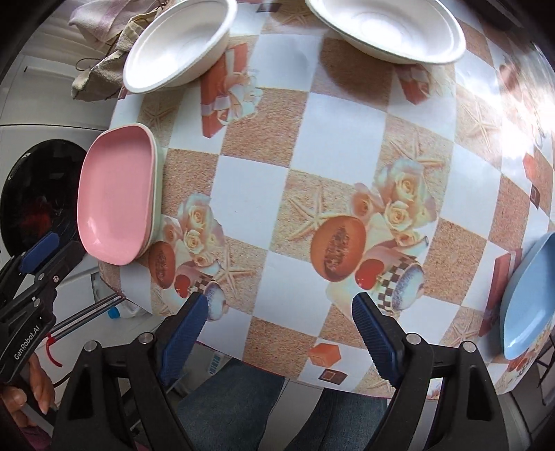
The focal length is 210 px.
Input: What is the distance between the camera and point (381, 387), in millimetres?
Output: 198
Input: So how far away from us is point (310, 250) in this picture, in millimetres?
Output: 189
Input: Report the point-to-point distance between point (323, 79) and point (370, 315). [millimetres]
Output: 191
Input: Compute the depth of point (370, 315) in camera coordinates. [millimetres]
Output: 86
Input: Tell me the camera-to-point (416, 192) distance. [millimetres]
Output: 155
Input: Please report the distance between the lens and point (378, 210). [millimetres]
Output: 167
